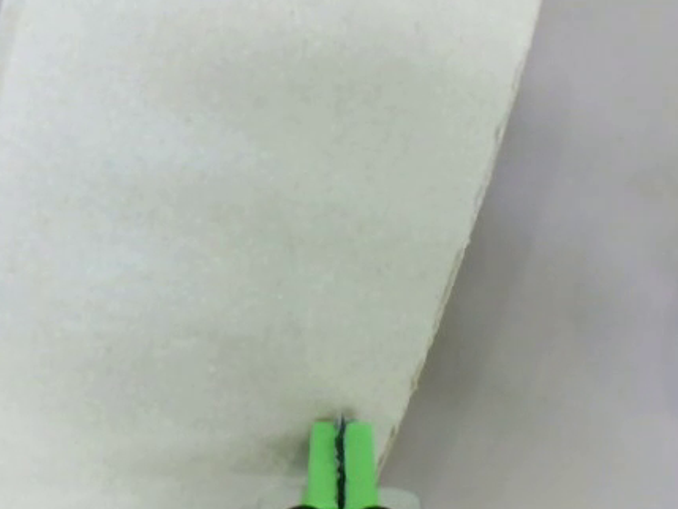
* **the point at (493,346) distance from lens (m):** 0.210
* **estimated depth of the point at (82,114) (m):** 0.105
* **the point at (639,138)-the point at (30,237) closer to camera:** point at (30,237)
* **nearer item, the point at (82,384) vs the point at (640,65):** point at (82,384)
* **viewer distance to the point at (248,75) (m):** 0.109
